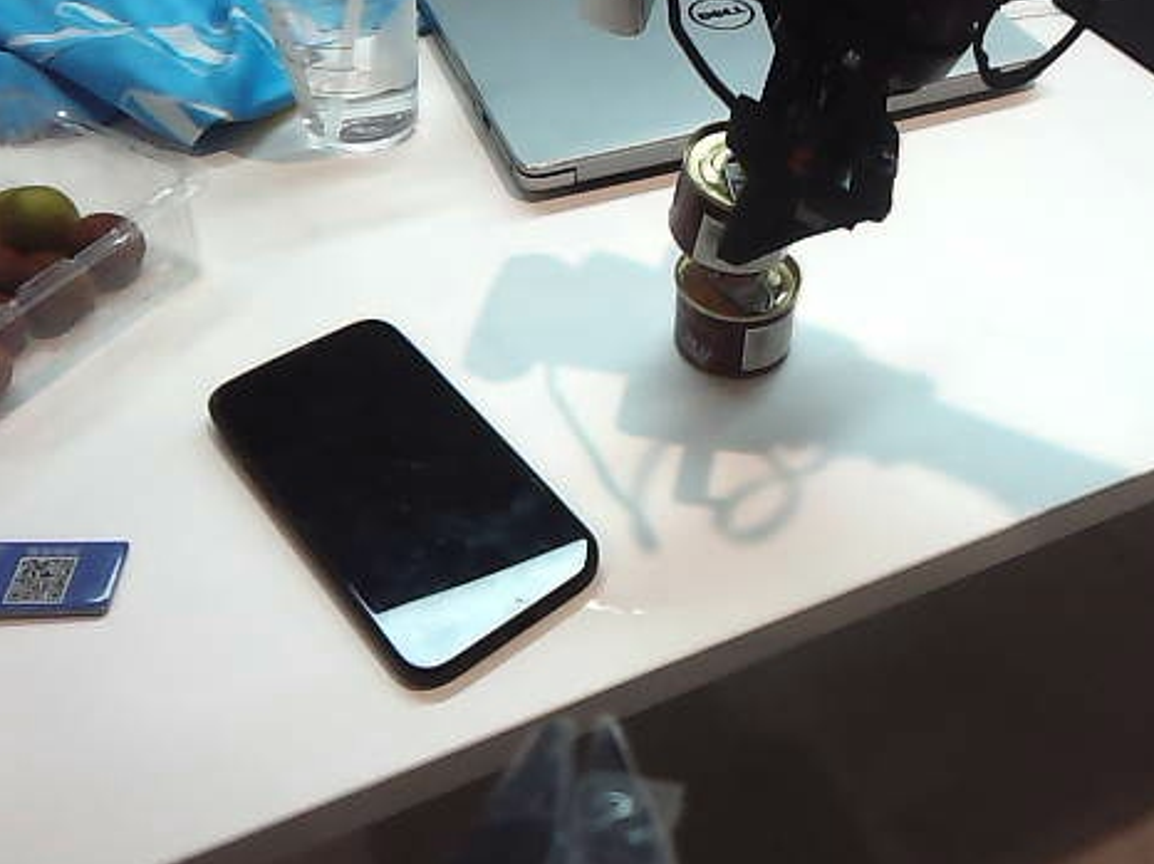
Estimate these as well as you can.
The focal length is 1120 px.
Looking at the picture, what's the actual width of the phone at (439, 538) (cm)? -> Roughly 8.3 cm
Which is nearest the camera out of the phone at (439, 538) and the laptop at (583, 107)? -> The phone
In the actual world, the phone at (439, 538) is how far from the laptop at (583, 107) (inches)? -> Roughly 10.7 in
